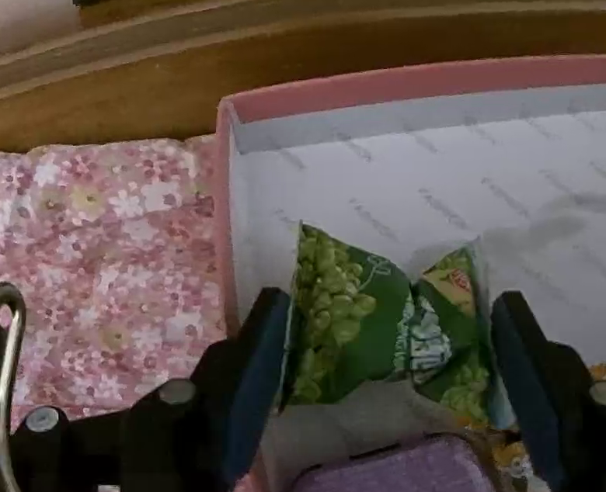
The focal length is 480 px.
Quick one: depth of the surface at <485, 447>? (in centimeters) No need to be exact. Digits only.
13
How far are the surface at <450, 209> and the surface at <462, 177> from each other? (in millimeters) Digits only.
15
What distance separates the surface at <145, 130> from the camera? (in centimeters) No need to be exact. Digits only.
17
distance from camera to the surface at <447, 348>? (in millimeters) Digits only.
109
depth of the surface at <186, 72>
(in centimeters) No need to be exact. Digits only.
16
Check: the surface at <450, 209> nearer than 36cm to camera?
Yep.
